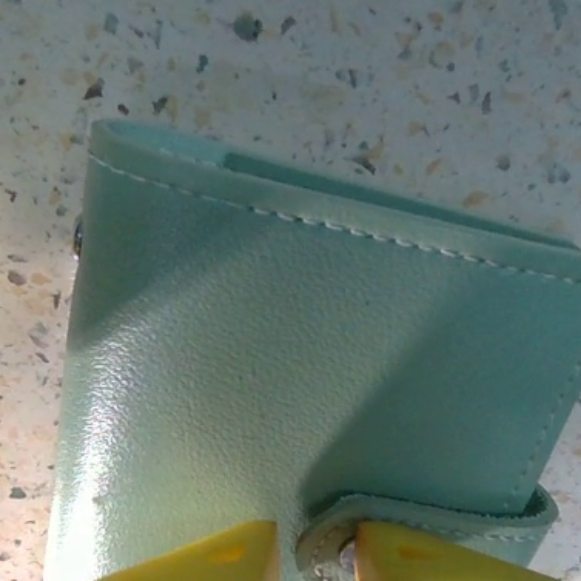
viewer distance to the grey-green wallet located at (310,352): 7.8 cm
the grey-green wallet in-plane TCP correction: 0.1 cm to the left, then 3.5 cm up
